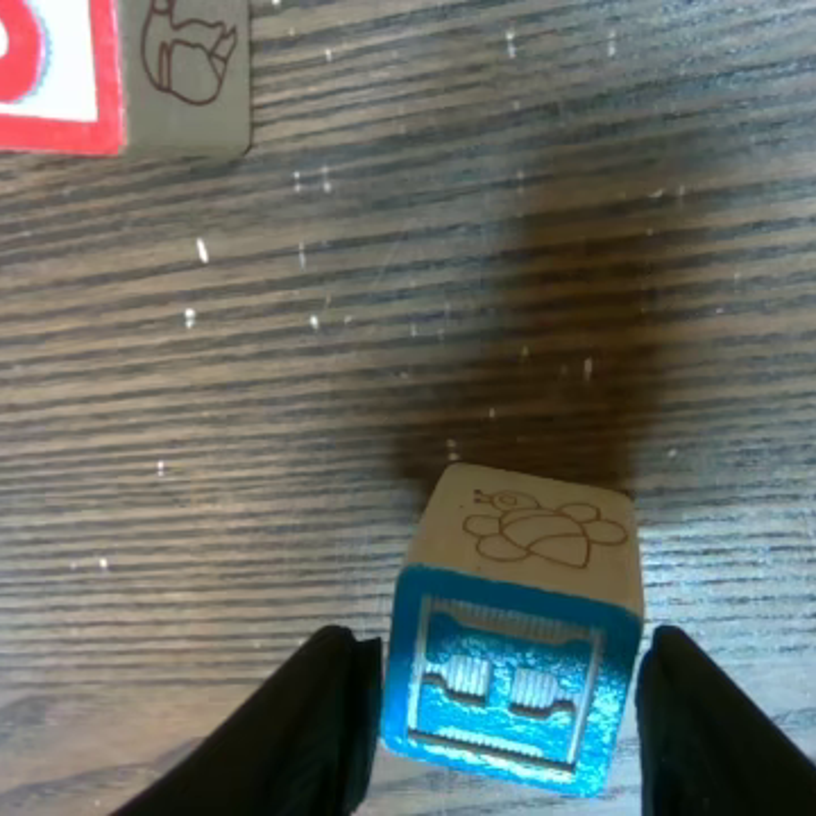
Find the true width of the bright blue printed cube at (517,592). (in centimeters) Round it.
3 centimeters
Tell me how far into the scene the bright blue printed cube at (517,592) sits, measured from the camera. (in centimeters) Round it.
8 centimeters
